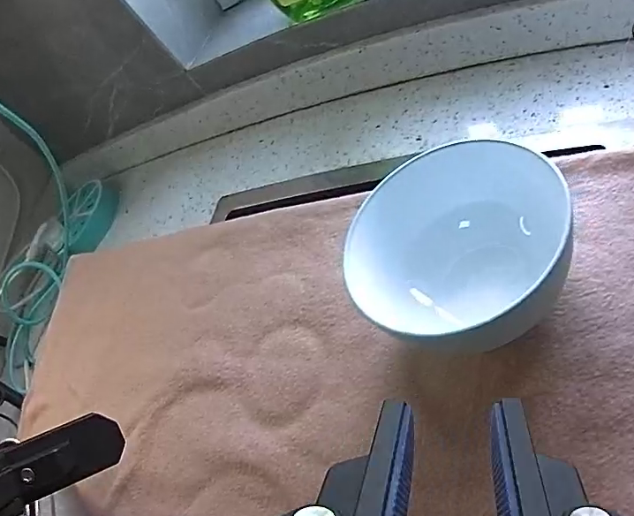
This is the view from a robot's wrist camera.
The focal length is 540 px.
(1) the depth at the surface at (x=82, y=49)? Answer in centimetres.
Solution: ~54.6 cm.
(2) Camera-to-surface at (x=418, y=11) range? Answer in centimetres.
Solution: ~41.7 cm.
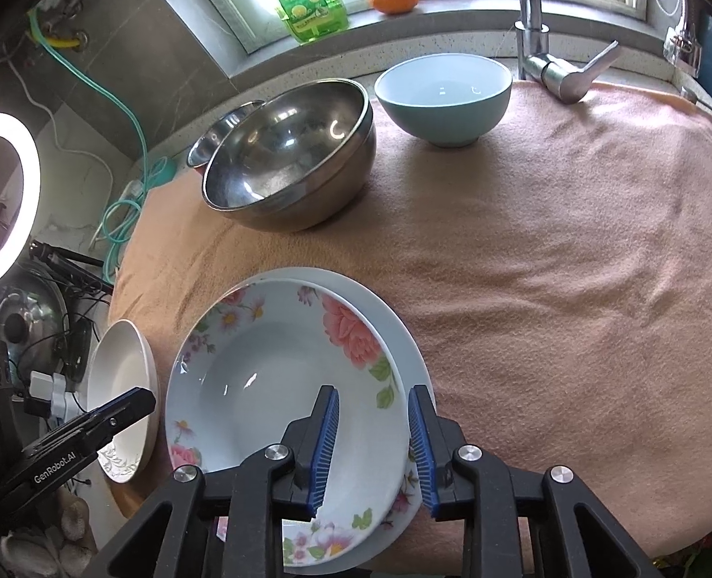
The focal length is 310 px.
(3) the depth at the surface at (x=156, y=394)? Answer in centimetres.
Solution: ~22.4 cm.
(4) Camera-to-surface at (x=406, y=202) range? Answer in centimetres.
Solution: ~22.2 cm.
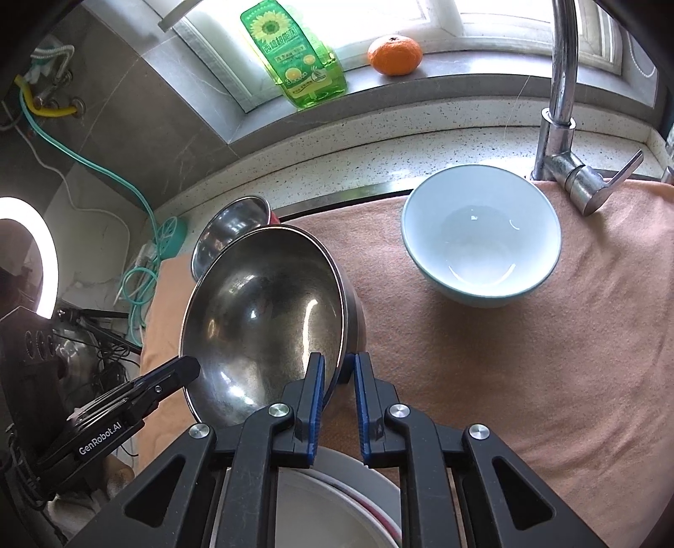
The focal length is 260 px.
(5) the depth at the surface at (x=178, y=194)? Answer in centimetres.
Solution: ~47.1 cm.
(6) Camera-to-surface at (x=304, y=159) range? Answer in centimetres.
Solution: ~38.3 cm.
